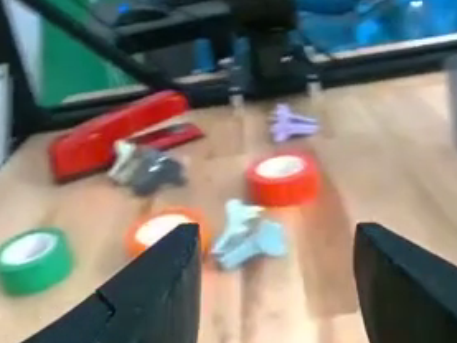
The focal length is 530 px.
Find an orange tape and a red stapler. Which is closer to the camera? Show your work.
Orange tape: pixel (284, 173), depth ≈ 48.0 cm
Red stapler: pixel (83, 149), depth ≈ 60.7 cm
Depths: 48.0 < 60.7
Closer to the camera: orange tape
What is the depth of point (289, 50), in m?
0.734
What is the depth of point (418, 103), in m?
0.646
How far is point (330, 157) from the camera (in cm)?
54.9
